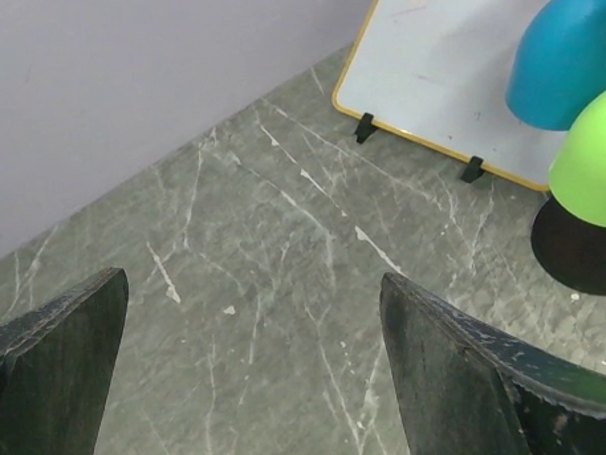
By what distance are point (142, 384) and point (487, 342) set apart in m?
0.534

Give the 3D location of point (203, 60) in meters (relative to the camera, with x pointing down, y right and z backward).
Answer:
(-0.221, -0.132, -0.675)

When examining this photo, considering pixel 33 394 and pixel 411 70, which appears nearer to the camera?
pixel 33 394

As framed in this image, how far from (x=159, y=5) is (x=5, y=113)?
217 millimetres

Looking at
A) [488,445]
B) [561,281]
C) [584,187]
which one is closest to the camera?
[488,445]

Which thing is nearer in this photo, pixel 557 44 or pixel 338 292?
pixel 557 44

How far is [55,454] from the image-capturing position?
102 millimetres

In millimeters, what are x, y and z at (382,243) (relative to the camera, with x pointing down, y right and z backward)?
(18, 91, -614)

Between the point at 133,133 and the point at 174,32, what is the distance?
0.487 feet

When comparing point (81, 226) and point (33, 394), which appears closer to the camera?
point (33, 394)

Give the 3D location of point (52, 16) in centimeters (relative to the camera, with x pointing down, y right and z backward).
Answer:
(-22.4, -26.6, -52.4)

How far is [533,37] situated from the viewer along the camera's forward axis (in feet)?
1.358

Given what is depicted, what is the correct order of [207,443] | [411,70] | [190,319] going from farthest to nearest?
[411,70] → [190,319] → [207,443]

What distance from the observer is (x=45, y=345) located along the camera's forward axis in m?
0.097

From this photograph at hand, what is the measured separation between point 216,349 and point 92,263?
8.52 inches

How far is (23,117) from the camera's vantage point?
581 millimetres

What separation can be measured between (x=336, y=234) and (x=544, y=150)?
0.812 ft

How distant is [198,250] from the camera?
2.127ft

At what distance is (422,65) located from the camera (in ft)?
2.148

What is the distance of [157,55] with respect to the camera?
24.72 inches

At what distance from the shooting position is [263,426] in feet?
1.720

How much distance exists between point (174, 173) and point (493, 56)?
0.435 meters

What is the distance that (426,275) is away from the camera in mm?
585
